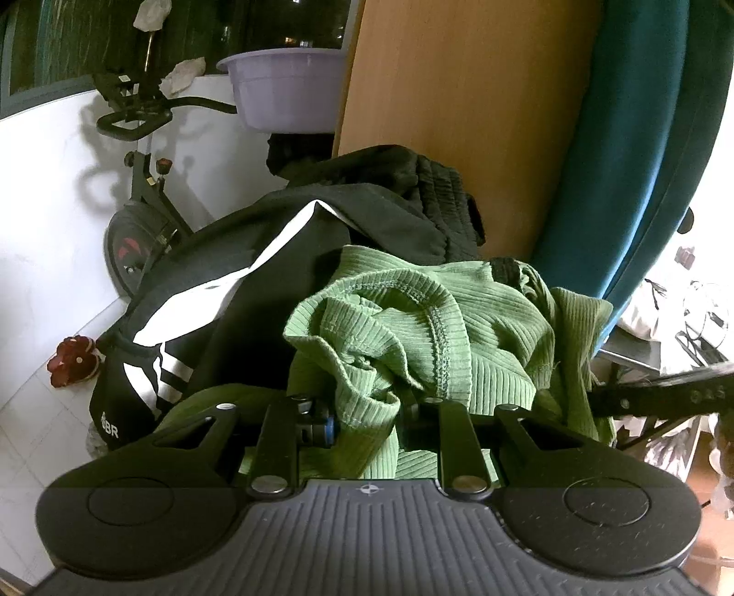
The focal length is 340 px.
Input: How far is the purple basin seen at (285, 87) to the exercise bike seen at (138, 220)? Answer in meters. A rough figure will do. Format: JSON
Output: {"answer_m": 0.67}
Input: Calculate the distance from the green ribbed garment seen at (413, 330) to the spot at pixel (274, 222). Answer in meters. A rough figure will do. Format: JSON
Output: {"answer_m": 0.14}
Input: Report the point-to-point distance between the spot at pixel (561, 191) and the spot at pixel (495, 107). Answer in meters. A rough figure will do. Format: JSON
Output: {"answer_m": 0.11}
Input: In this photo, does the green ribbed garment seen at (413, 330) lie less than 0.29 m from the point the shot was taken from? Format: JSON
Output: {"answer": true}
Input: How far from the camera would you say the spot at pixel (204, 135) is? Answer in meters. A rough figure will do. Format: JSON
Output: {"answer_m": 1.03}
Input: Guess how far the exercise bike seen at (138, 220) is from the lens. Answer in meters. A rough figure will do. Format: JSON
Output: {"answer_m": 0.88}
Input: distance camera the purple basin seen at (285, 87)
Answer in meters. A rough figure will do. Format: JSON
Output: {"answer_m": 0.54}
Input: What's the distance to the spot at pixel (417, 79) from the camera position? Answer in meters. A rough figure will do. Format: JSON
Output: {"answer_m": 0.30}
